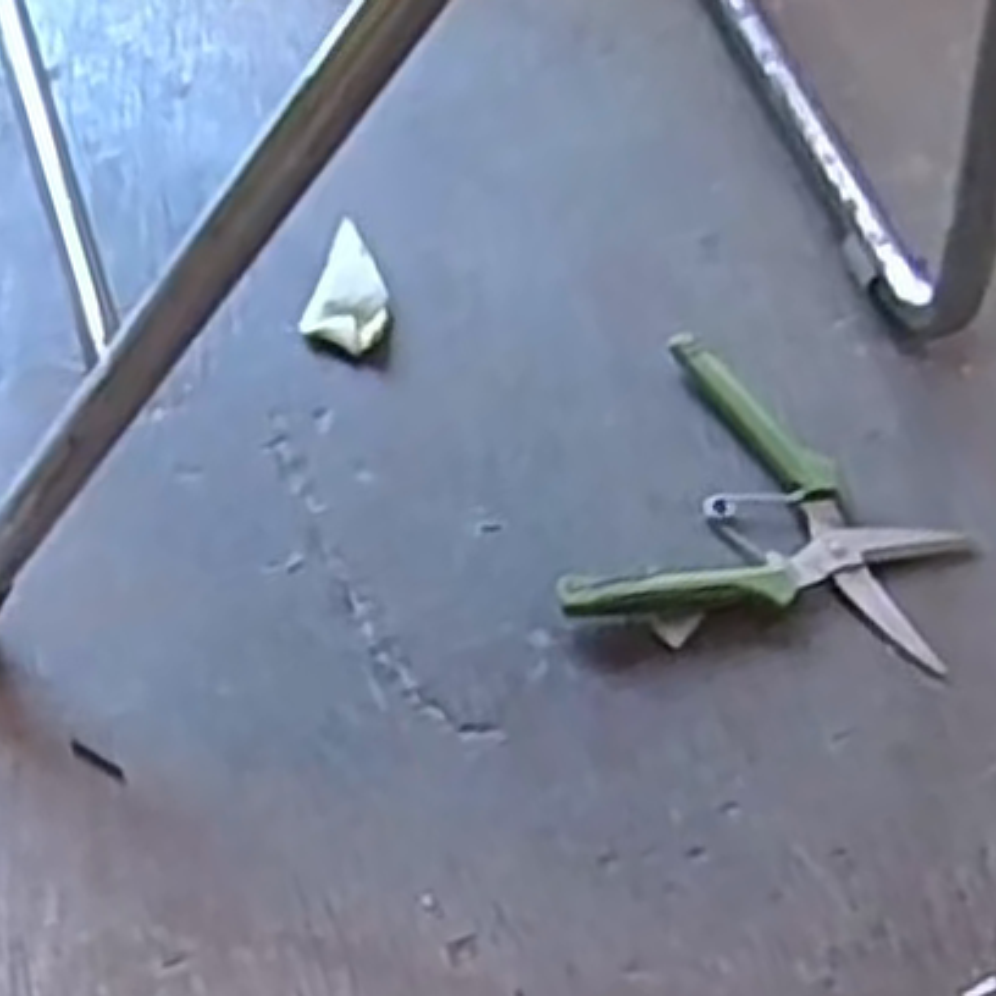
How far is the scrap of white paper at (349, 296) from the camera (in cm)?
82.3
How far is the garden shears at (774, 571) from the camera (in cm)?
75.1
